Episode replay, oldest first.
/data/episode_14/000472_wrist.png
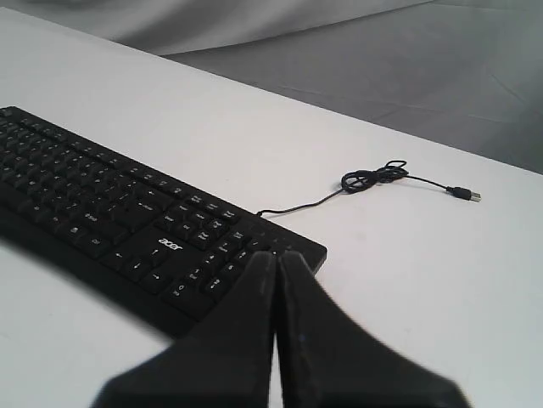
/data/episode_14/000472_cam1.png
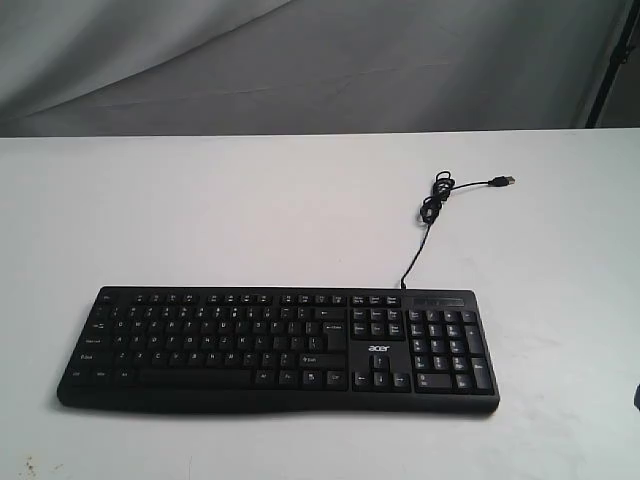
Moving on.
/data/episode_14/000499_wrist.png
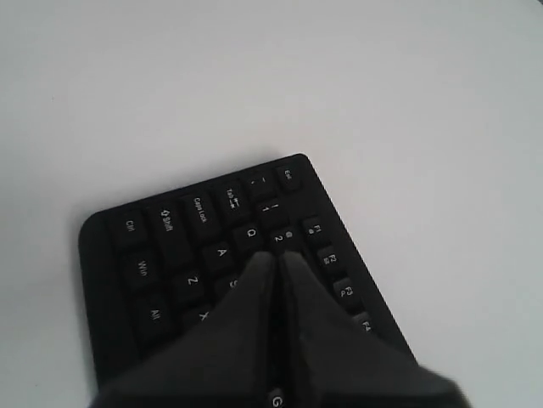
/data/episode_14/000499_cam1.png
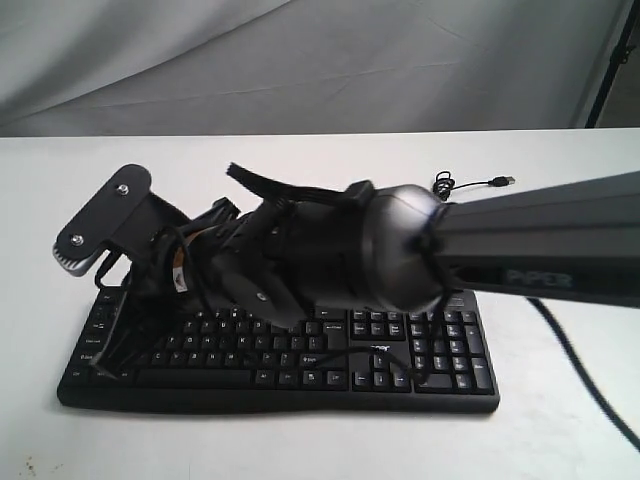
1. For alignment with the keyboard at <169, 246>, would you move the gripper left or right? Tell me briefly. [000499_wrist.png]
The answer is left.
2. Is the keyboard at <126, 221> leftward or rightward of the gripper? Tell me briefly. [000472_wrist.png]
Left, no doubt.
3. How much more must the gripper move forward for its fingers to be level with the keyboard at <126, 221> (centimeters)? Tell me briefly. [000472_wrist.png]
Around 23.5 cm forward.
